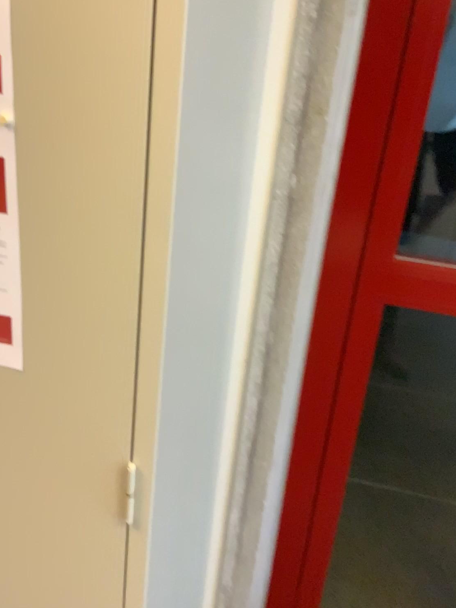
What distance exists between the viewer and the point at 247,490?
4.83ft

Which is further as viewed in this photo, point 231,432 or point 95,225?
point 231,432

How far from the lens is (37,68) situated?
647 mm

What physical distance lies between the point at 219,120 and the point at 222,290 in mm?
282

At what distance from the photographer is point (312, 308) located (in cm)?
132

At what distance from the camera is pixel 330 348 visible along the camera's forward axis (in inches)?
53.8

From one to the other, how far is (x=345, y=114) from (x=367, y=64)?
0.30 feet

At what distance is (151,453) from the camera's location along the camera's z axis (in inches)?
32.5

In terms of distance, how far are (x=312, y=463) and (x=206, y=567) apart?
14.1 inches

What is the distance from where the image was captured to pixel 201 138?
76cm

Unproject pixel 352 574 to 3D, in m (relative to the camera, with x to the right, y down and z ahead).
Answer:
(0.37, 0.80, 2.03)

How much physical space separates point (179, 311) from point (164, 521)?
13.5 inches

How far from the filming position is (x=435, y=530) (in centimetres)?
223

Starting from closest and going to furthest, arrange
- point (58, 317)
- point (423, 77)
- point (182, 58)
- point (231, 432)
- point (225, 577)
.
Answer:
point (182, 58) → point (58, 317) → point (423, 77) → point (231, 432) → point (225, 577)

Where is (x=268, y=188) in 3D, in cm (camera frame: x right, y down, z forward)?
(7, -21, 119)

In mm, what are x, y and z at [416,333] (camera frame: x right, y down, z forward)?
(990, 152, 3516)

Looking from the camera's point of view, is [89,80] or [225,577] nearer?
[89,80]

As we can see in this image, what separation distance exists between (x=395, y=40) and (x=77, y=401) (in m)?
0.79

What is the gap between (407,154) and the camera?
1174 mm

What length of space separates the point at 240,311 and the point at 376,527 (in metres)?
1.27

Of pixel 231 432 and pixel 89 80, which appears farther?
pixel 231 432

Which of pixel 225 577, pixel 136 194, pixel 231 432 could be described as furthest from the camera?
pixel 225 577

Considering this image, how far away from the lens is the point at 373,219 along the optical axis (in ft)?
4.04
